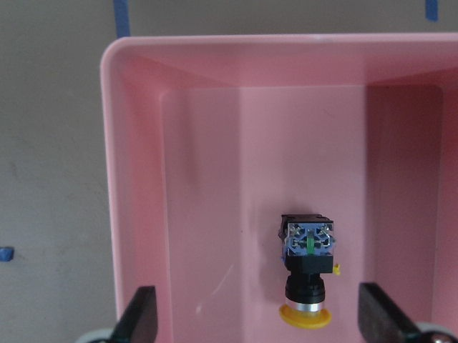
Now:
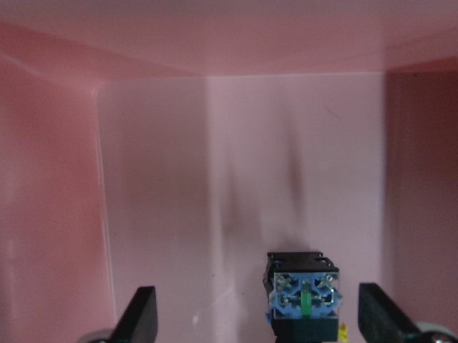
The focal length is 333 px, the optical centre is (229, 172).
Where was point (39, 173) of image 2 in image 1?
[140, 149]
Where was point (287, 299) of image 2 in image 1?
[297, 242]
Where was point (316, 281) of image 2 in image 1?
[317, 229]
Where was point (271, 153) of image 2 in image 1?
[285, 142]
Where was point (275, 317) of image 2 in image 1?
[289, 255]
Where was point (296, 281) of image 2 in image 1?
[303, 229]
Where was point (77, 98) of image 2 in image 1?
[151, 102]
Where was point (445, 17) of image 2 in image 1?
[394, 55]
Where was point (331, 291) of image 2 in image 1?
[328, 237]
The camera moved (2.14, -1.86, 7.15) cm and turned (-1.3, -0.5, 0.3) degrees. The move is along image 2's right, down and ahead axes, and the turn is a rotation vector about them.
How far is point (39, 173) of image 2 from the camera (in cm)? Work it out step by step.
Match in image 1: (140, 149)
Lens distortion: small
Corrected for the turn = (140, 149) rotated by (1.3, 0.5, -0.3) degrees = (143, 142)
Disparity in x = 143 − 39 = 104 px
Pixels from centre = 143 − 229 = -86 px
Depth = (focal length × move right − pixels from centre × move ahead) / disparity = (333 × 2.14 − (-86) × 7.15) / 104 = (712.62 − (-614.9)) / 104 = 1327.52 / 104 = 12.8 cm
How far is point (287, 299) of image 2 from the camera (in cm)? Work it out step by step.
Match in image 1: (297, 242)
Lens distortion: small
Corrected for the turn = (297, 242) rotated by (1.3, 0.5, -0.3) degrees = (300, 234)
Disparity in y = 234 − 299 = -65 px
Pixels from centre = 234 − 172 = 62 px
Depth = (focal length × move down − pixels from centre × move ahead) / disparity = (333 × (-1.86) − 62 × 7.15) / (-65) = (-619.38 − 443.3) / (-65) = -1062.68 / (-65) = 16.3 cm
